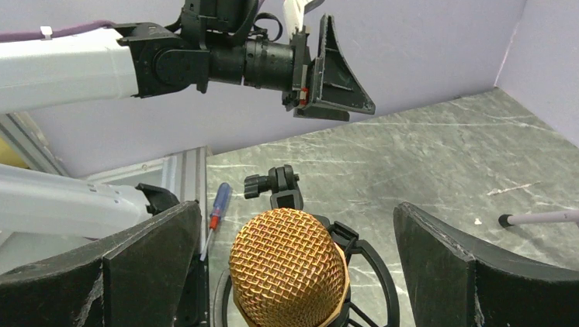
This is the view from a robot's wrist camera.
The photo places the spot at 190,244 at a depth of 142 mm.
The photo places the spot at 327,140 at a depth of 726 mm.
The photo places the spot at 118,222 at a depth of 404 mm.
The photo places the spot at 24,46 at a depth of 288 mm.
